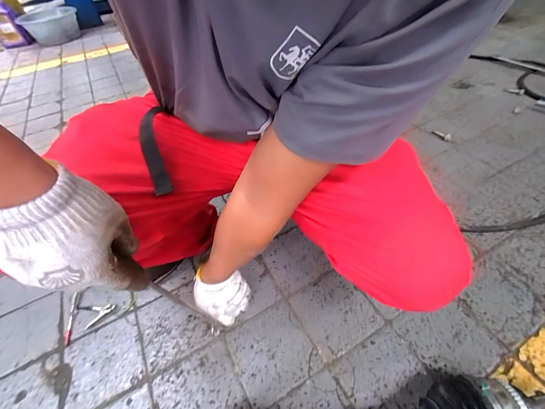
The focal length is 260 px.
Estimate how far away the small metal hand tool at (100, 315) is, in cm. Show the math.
Opposite edges: (84, 329), (116, 305)
Actual size across the view ~ 9.1 cm
Apparent size = sqrt((116 - 84)**2 + (329 - 305)**2) = 40 px
Distance from the camera = focal length * actual size / apparent size = 260 * 9.1 / 40 = 59.1 cm
